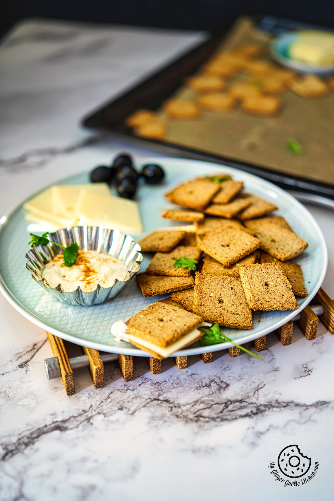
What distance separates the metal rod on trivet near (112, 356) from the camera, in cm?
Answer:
Roughly 41.6 centimeters from the viewpoint.
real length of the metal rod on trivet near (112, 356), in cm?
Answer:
That's around 17.4 centimeters.
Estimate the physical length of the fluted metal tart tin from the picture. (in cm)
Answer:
Roughly 7.9 centimeters.
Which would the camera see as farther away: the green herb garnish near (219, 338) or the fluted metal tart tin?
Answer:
That would be the fluted metal tart tin.
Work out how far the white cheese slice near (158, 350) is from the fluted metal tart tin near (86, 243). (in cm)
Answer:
It comes to 11.8 centimeters.
